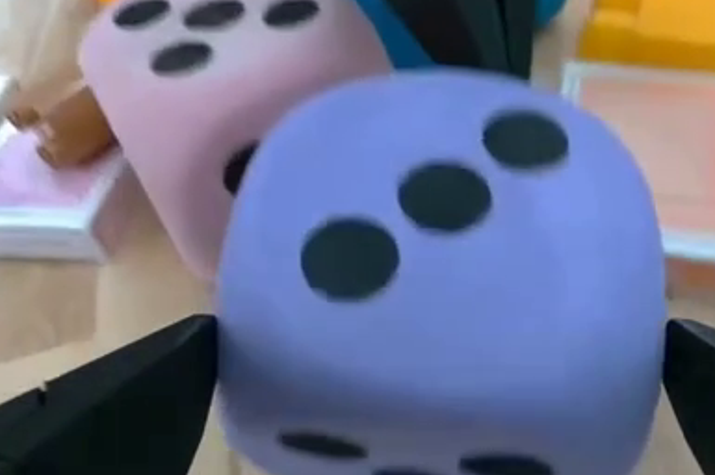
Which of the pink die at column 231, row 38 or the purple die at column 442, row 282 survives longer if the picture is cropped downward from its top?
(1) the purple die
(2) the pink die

1

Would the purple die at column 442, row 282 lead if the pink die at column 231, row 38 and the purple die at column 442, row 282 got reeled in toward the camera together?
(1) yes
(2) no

1

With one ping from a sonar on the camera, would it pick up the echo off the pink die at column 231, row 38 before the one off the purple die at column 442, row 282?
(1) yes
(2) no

2

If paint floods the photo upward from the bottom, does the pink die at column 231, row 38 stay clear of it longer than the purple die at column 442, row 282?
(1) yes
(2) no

1

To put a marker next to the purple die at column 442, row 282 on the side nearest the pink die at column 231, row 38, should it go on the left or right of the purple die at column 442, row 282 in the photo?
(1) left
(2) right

1

